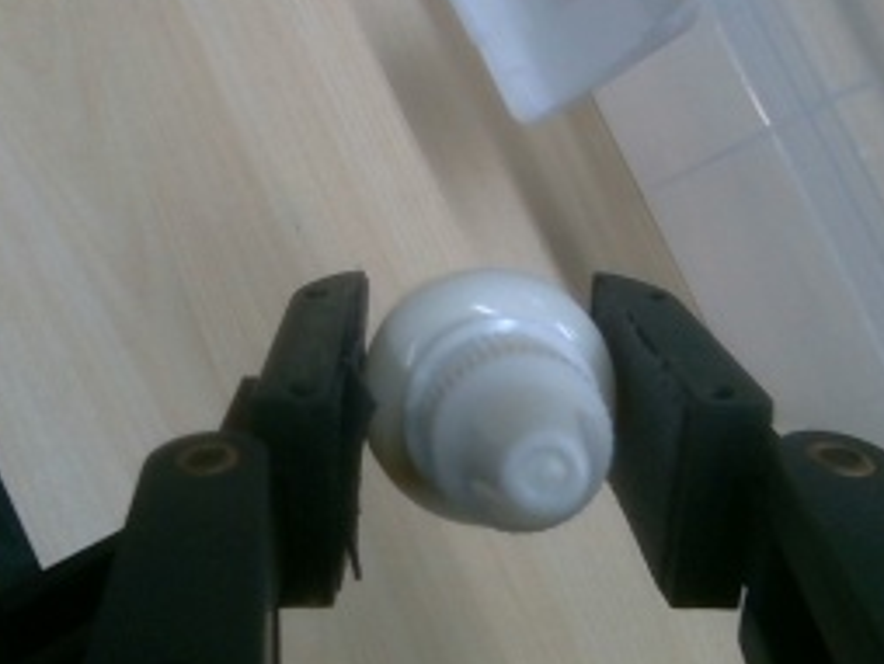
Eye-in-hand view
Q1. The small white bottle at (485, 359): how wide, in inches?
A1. 1.0in

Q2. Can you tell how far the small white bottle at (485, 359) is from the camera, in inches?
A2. 3.1in

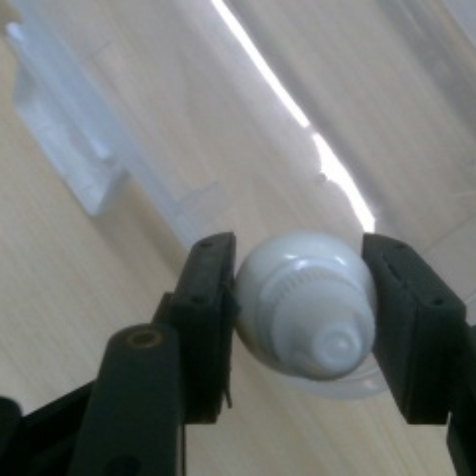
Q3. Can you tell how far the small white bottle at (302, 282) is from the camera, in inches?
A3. 3.1in

